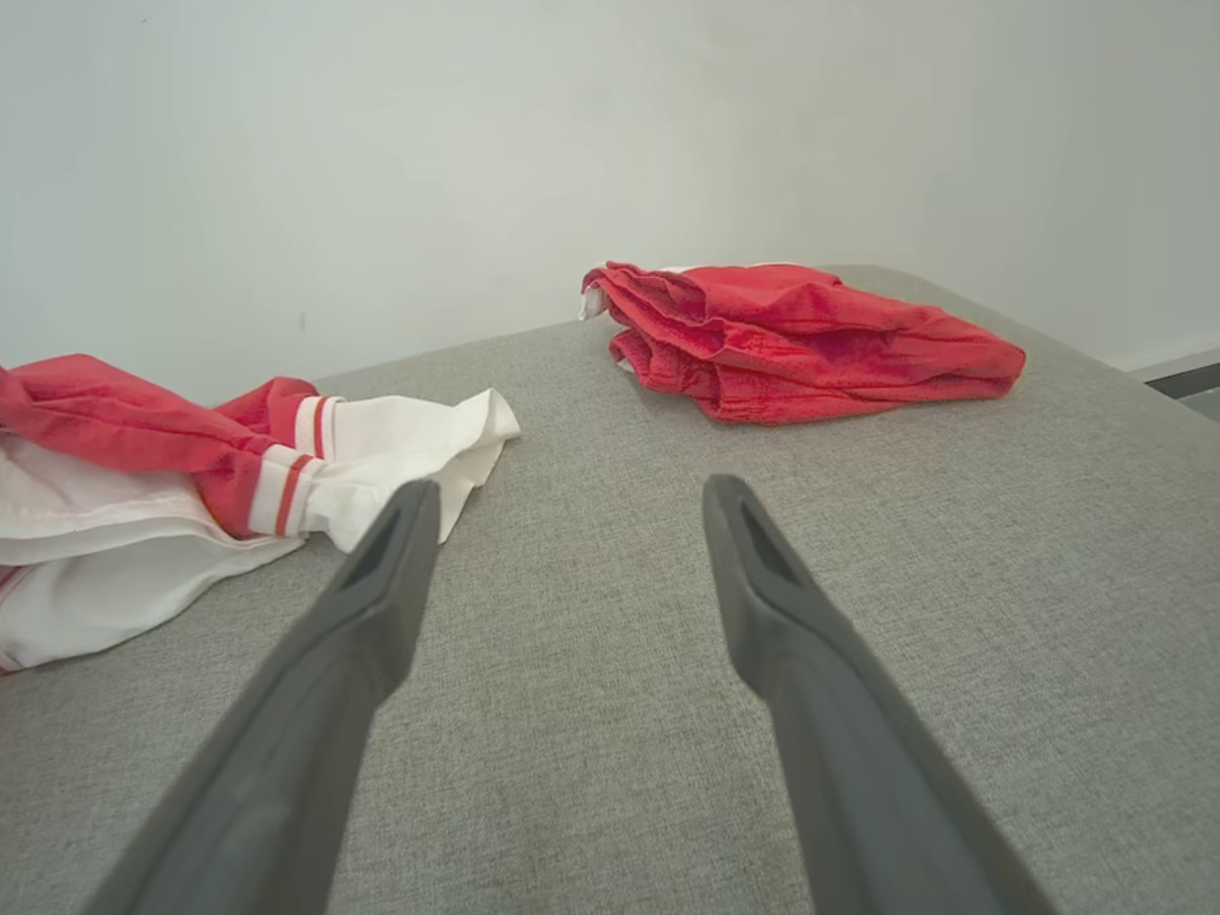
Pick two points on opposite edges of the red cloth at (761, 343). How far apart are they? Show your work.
True span ≈ 18.8 cm
Opposite edges: (612, 341), (1017, 347)
Span in pixels = √((1017 − 612)² + (347 − 341)²) = 405 px
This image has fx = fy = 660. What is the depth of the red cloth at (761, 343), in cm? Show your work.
Distance from the camera = focal length × true span / span in pixels = 660 × 18.8 / 405 = 30.6 cm
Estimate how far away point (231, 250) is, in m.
0.546
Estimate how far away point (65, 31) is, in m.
0.455
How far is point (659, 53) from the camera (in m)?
0.529
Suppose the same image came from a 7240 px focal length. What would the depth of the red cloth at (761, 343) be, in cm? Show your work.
Distance from the camera = focal length × true span / span in pixels = 7240 × 18.8 / 405 = 336.1 cm
